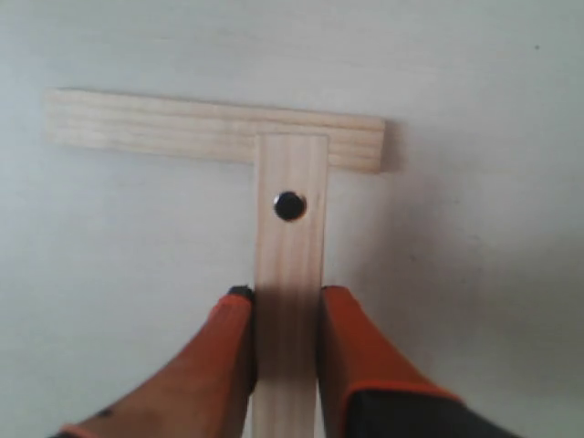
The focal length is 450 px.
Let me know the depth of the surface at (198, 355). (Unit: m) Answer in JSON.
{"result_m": 0.08}
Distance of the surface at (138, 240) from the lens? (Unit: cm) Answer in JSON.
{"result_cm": 16}
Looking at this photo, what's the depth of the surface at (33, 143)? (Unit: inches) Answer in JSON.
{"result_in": 6}
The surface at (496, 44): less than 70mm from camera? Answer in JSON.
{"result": false}
